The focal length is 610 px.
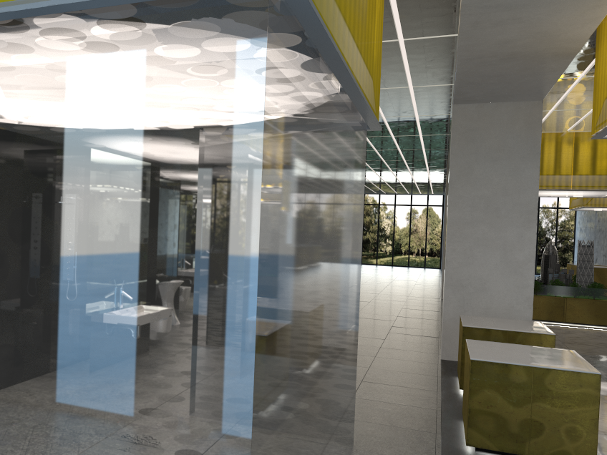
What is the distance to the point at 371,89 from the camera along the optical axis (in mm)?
7028

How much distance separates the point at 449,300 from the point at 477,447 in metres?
6.18

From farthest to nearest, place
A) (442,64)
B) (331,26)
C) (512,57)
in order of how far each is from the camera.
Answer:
1. (442,64)
2. (512,57)
3. (331,26)

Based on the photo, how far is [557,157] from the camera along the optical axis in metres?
21.1

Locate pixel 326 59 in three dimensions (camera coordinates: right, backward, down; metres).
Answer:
(0.15, -4.67, -1.23)

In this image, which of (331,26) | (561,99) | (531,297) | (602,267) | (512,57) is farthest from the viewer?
(602,267)

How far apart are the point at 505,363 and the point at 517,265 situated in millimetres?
6168

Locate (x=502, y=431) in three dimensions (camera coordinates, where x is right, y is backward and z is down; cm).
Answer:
(222, -789, 239)

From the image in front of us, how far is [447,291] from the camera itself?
45.8ft

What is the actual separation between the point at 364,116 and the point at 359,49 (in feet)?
3.90

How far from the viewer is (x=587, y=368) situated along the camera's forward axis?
796 cm

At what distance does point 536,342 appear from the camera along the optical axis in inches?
421

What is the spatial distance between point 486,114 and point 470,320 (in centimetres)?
463

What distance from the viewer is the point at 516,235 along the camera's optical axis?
13.7m

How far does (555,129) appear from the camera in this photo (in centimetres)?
2051

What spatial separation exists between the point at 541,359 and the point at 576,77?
787cm

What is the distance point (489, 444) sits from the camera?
7.92 m

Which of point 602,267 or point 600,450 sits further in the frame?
point 602,267

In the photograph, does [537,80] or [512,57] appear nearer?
[512,57]

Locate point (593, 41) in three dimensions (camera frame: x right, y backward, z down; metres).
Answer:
(4.59, -11.62, -3.05)

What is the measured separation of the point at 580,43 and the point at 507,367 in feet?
15.9

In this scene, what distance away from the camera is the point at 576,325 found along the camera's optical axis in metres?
21.4

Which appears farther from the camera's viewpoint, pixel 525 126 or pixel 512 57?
pixel 525 126
